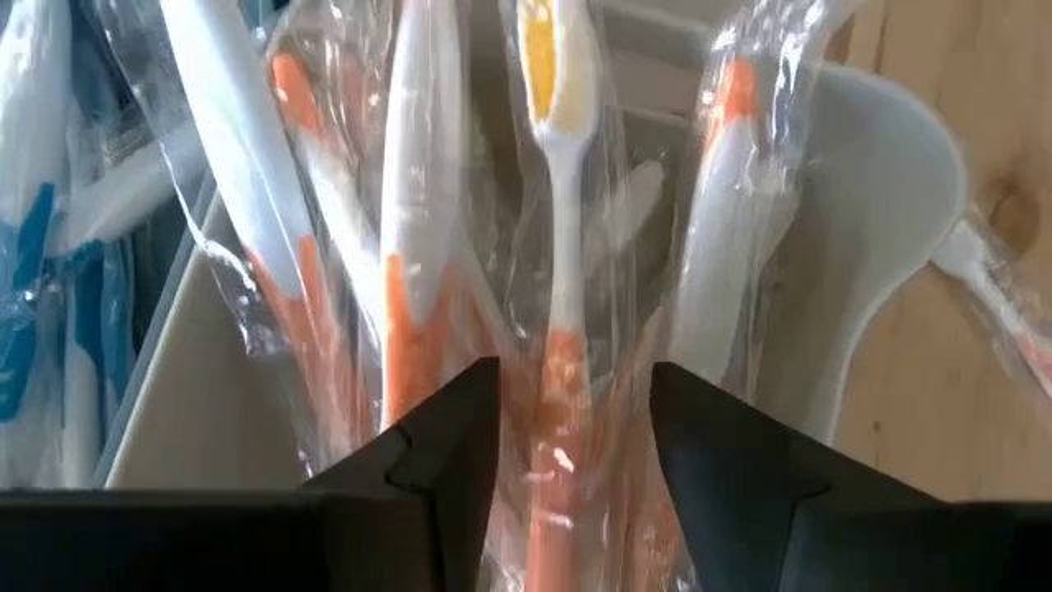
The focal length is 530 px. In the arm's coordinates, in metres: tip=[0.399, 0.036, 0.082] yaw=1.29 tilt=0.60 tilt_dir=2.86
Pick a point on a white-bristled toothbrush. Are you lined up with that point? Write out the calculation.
White-bristled toothbrush: at (725, 239)
Where the gripper would land, going straight down: (578, 392)
Error right in the picture ≈ 0.027 m
Error up in the picture ≈ 0.029 m
Picture right, in the arm's axes = (cos(yaw), sin(yaw)) = (cos(1.29), sin(1.29)) = (0.277, 0.961)
Picture up, in the arm's axes = (-sin(yaw), cos(yaw)) = (-0.961, 0.277)
Move = error right · picture right + error up · picture up = 0.027 · (0.277, 0.961) + 0.029 · (-0.961, 0.277) = (-0.020, 0.034) m
Goal = tip + move = (0.399, 0.036) + (-0.020, 0.034) = (0.379, 0.070) m
Length of the move = √((-0.020)² + 0.034²) = 0.039 m
Lined up (within 0.02 m)? 0.039 ≥ 0.02, so no
